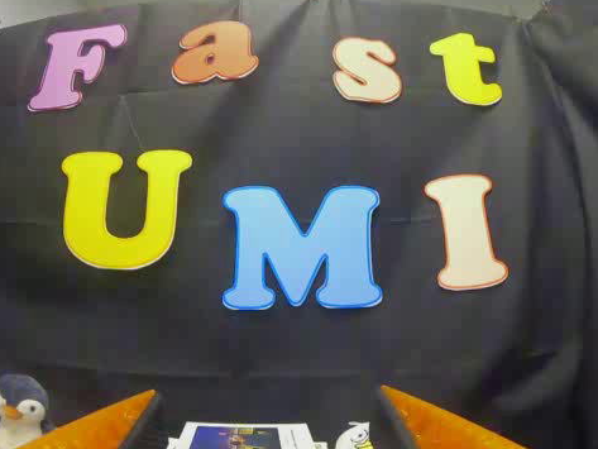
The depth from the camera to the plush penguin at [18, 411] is 19.3 inches.
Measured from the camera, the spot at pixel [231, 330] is 35.3 inches away.
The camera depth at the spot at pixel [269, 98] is 39.7 inches.
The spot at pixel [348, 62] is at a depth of 41.0 inches.
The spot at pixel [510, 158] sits 38.0 inches from the camera.
